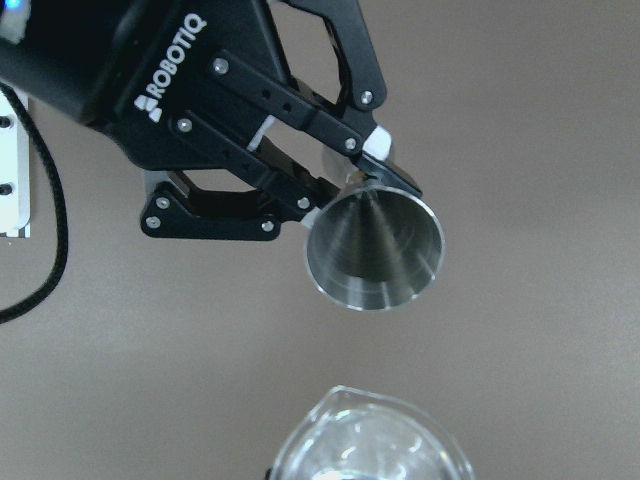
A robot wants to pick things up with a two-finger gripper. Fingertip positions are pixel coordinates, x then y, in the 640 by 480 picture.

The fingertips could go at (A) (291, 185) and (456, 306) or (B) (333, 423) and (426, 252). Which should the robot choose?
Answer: A

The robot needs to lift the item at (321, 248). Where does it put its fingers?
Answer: [[286, 234], [467, 253]]

